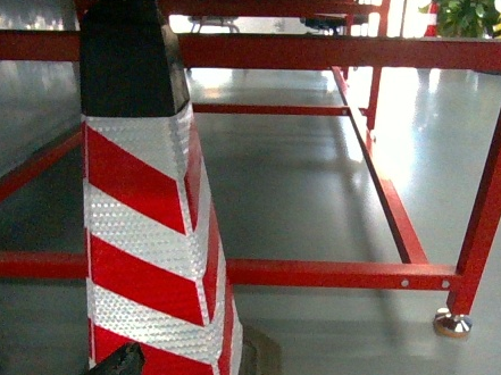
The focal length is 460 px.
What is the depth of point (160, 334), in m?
0.61
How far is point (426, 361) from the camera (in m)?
0.91
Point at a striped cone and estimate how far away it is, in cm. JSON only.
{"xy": [160, 291], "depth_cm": 58.6}
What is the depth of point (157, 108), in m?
0.50
